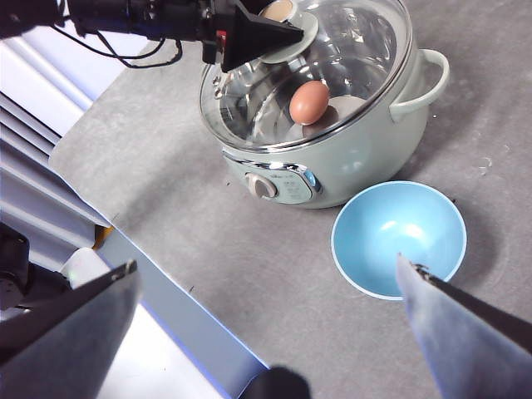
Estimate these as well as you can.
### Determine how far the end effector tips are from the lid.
approximately 0.396 metres

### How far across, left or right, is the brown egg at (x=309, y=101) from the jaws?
right: 0.044 metres

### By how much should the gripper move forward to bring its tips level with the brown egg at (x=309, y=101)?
approximately 0.335 metres

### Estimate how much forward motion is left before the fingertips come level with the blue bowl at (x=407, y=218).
approximately 0.240 metres

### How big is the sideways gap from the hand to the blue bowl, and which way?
right: 0.141 metres

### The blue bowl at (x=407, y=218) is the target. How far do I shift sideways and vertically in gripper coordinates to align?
right: 0.141 metres, then down: 0.088 metres

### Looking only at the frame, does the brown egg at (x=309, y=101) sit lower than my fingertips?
no

